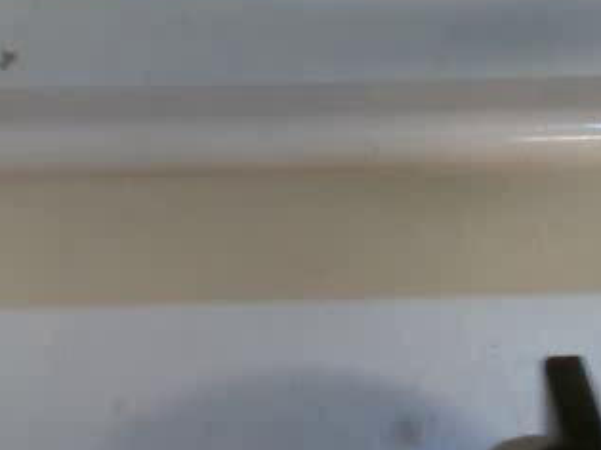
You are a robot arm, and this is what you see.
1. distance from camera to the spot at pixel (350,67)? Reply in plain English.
That's 0.375 m.
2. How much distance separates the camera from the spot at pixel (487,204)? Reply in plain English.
Roughly 0.359 m from the viewpoint.
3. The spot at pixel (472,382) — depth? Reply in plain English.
0.345 m from the camera.
